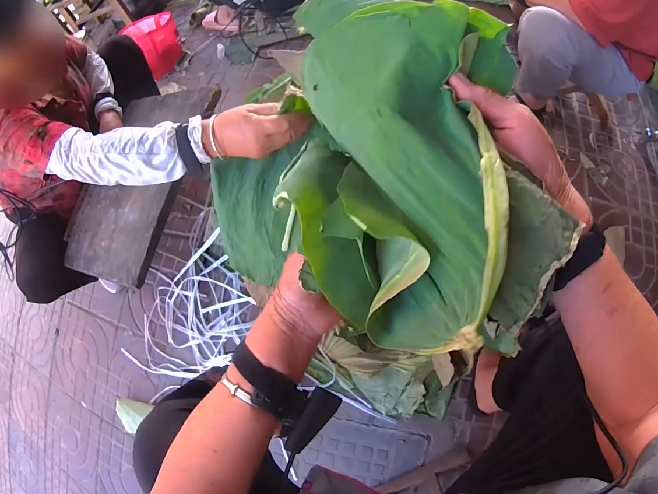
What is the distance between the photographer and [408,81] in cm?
21.8

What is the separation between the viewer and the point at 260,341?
0.30m

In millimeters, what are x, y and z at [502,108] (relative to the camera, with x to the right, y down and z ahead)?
(123, -100, 221)

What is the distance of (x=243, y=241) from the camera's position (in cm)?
49.2

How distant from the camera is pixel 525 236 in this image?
0.20m

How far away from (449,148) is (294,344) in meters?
0.20

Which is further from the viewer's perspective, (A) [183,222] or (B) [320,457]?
(A) [183,222]

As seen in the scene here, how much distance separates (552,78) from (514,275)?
25.00 inches

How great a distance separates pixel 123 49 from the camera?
0.74 m

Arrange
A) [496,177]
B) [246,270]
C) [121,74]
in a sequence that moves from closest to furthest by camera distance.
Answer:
1. [496,177]
2. [246,270]
3. [121,74]

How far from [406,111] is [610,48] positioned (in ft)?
2.48

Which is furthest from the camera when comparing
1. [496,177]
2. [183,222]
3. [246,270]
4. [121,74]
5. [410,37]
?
[183,222]

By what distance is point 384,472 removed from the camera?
28.07 inches

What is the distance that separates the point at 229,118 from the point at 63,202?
0.62 metres

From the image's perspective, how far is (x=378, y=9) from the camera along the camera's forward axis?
0.738 feet

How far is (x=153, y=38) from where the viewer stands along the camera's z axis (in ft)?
3.63

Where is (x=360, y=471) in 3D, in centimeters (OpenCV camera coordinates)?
(7.1, 52.8, 72.3)

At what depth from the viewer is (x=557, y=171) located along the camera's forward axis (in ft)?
0.73

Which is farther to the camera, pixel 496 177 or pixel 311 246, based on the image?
pixel 311 246

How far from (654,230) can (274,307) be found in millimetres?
1143

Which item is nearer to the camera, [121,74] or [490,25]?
[490,25]

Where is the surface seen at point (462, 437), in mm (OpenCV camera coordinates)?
(306, 440, 702)

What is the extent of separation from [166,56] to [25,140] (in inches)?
39.43
